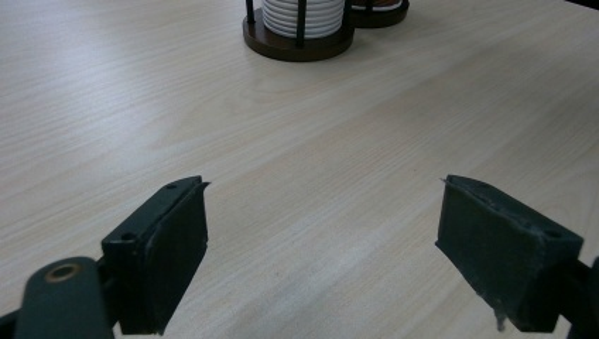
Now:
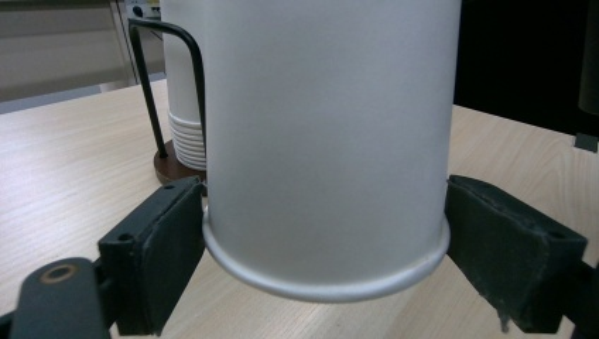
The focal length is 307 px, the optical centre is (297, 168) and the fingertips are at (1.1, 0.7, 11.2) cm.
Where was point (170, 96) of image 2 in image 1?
out of view
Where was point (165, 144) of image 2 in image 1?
[255, 10]
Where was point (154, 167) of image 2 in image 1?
[242, 31]
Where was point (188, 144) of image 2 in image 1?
[278, 7]
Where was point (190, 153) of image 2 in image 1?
[280, 17]
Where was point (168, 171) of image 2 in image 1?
[256, 37]
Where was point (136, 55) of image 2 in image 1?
out of view
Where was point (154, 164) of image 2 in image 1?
[242, 29]
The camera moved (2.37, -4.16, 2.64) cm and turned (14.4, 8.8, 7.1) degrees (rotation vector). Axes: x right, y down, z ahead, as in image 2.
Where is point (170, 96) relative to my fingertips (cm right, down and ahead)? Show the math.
In image 1: out of view, so can't triangulate
Estimated depth ≈ 24.2 cm
Right of the camera = (x - centre x) * depth / focal length = (170 - 297) * 24.2 / 307 = -10.0 cm
Down from the camera = (y - centre y) * depth / focal length = (96 - 168) * 24.2 / 307 = -5.7 cm
From the fingertips = (right, down, depth) - fingertips = (-10.0, -5.7, 24.2) - (1.1, 0.7, 11.2) = (-11.1, -6.4, 13.0) cm
Between the fingers? no
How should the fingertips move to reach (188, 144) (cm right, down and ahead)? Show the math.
In image 1: (278, 7)
Lens distortion: small
Without the rotation = (278, 7) rotated by (-14.4, -8.8, -7.1) degrees = (220, 99)
Disparity in y = 99 - 144 = -45 px
Pixels from centre = 99 - 168 = -69 px
Depth = (focal length * move down - pixels from centre * move ahead) / disparity = (307 * (-4.16) - (-69) * 2.64) / (-45) = (-1277.12 - (-182.16)) / (-45) = -1094.96 / (-45) = 24.3 cm
Right of the camera = (x - centre x) * depth / focal length = (188 - 297) * 24.3 / 307 = -8.6 cm
Down from the camera = (y - centre y) * depth / focal length = (144 - 168) * 24.3 / 307 = -1.9 cm
From the fingertips = (right, down, depth) - fingertips = (-8.6, -1.9, 24.3) - (1.1, 0.7, 11.2) = (-9.7, -2.6, 13.1) cm
Between the fingers? no
